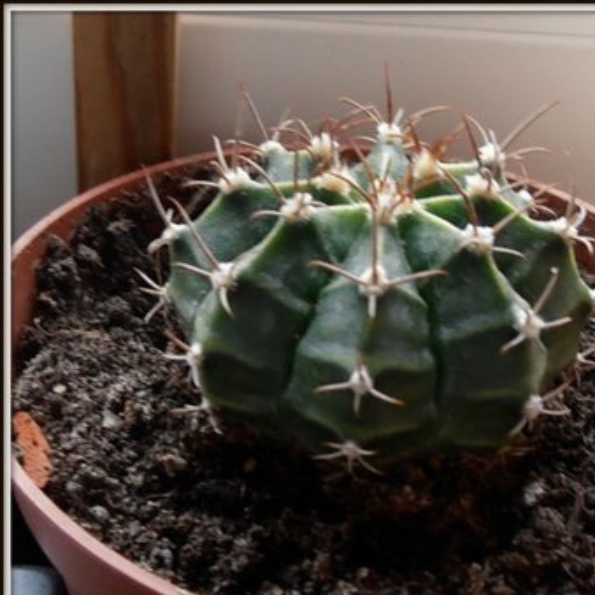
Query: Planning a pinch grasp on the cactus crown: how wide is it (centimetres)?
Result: 6.7 centimetres.
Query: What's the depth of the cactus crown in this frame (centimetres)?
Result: 25.4 centimetres.
